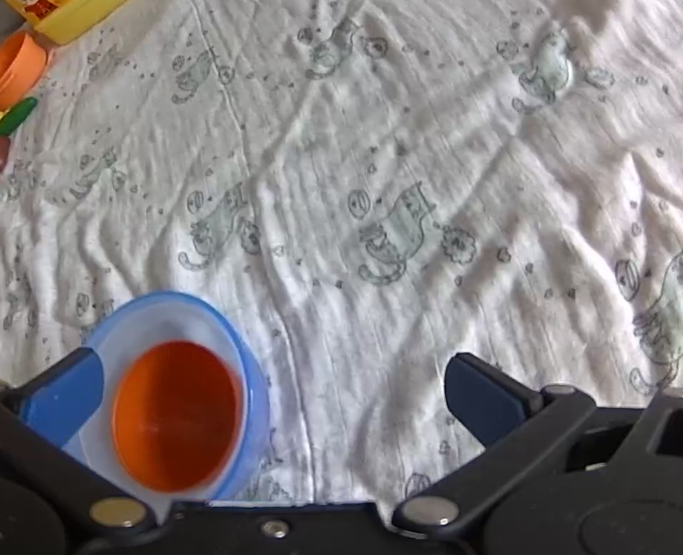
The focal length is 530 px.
Which is the far one, the spot at (547, 380) or the spot at (510, 78)? The spot at (510, 78)
How far off is the spot at (651, 449) from whoever took this picture in centimeters? Roughly is fine. Write numbers in words. Seven centimetres
The spot at (518, 201) — depth in centimeters? Roughly is fine. Write numbers in words. Twenty-two centimetres
Which is the more distant of the spot at (527, 13) and the spot at (633, 113)? The spot at (527, 13)
How far off is the spot at (292, 267) from whoever took this picture in centimeters? Roughly is fine. Write numbers in words. Twenty-five centimetres
How far from the spot at (651, 449) is the spot at (633, 113) in centimeters? Roughly is fine. Write numbers in words. Eighteen centimetres
